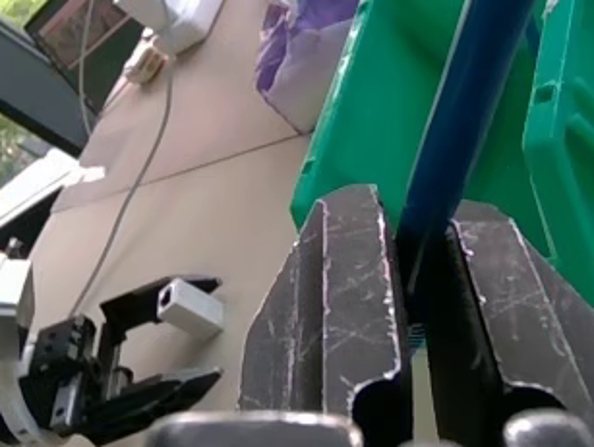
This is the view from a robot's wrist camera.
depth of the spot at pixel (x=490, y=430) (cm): 6
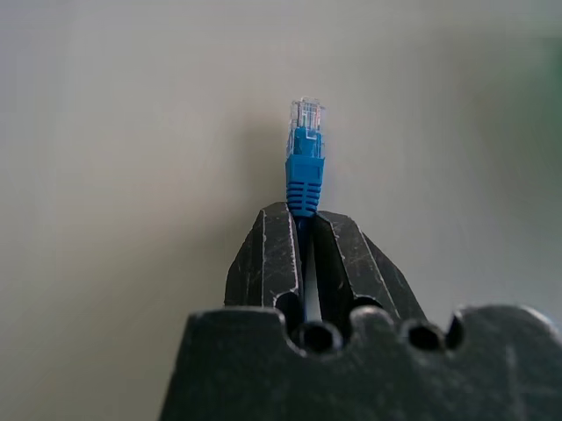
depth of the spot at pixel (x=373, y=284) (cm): 7
